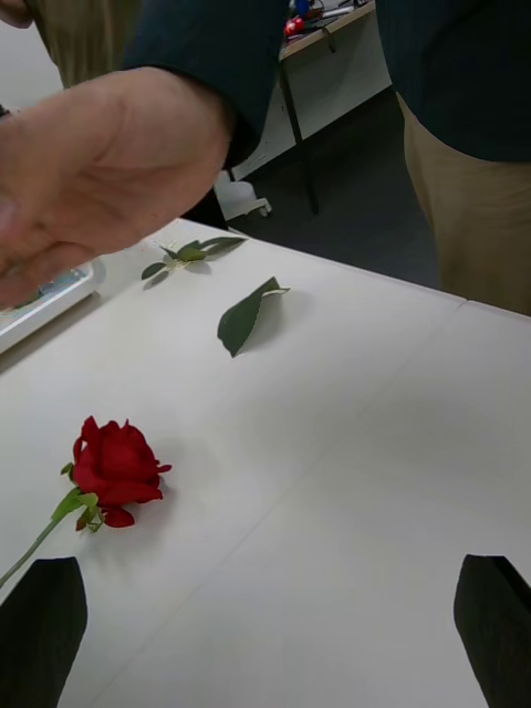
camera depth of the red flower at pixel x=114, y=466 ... 12.8 in.
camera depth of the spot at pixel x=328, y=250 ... 76.3 in.
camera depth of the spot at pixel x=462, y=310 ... 15.9 in.
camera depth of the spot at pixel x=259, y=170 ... 110.0 in.
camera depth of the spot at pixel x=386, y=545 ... 11.0 in.
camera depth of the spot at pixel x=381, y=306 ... 17.4 in.
